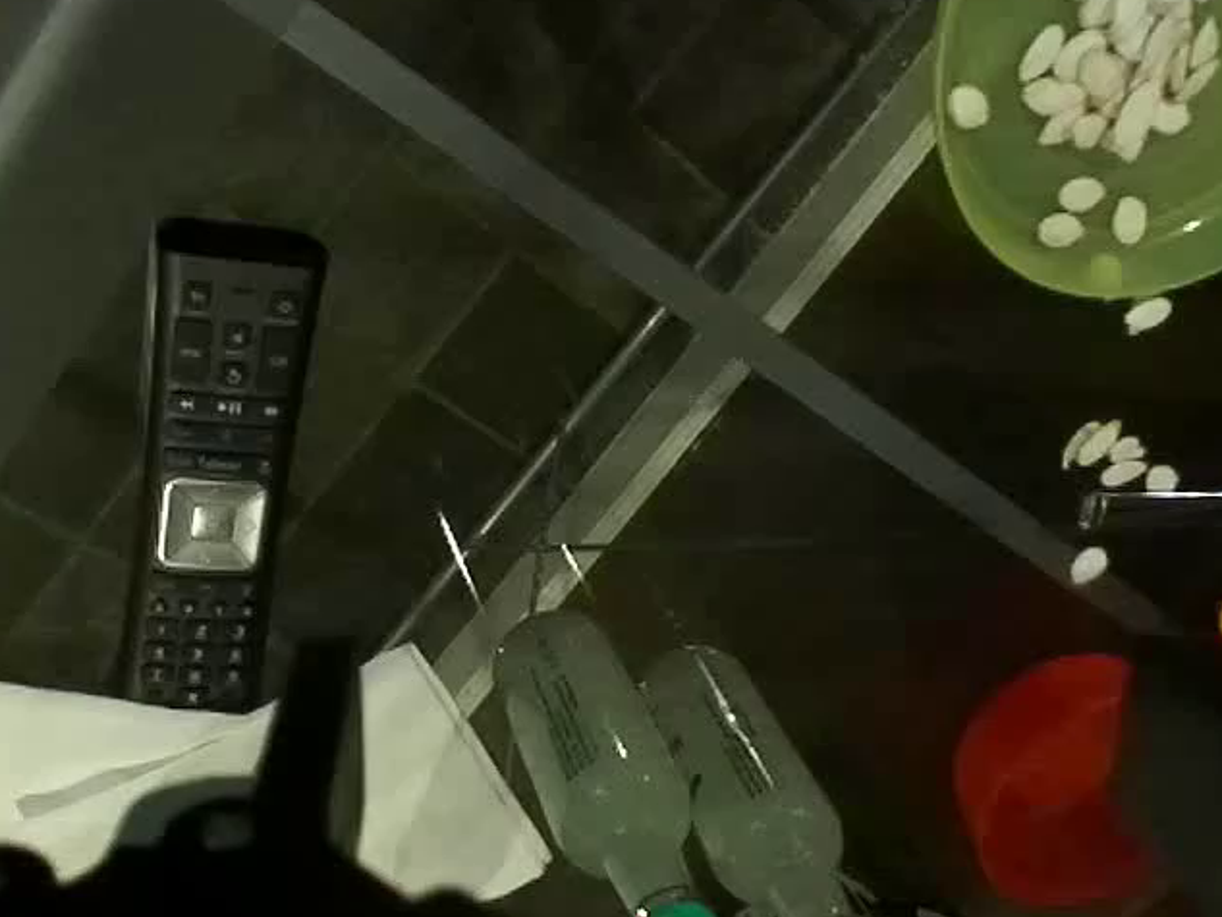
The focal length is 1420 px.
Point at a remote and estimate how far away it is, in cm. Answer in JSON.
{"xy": [219, 464], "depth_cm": 45.3}
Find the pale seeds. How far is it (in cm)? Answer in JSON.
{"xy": [1130, 29], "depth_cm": 47.0}
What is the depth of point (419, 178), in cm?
46.2
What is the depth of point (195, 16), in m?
0.419
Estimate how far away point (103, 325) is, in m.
0.458
